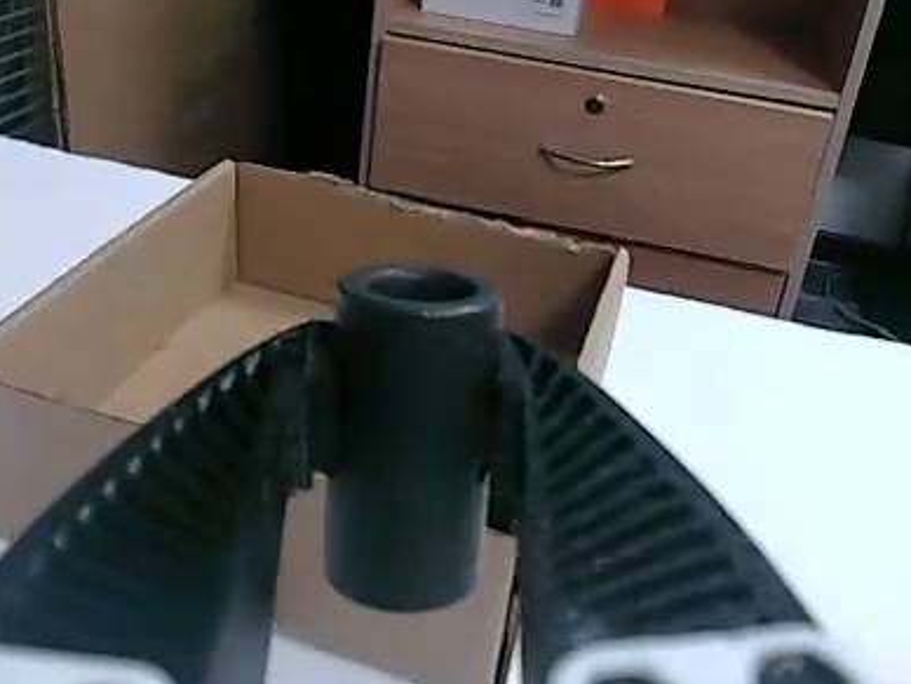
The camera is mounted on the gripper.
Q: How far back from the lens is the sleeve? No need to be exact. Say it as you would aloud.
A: Five inches.
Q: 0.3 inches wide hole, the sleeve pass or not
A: No.
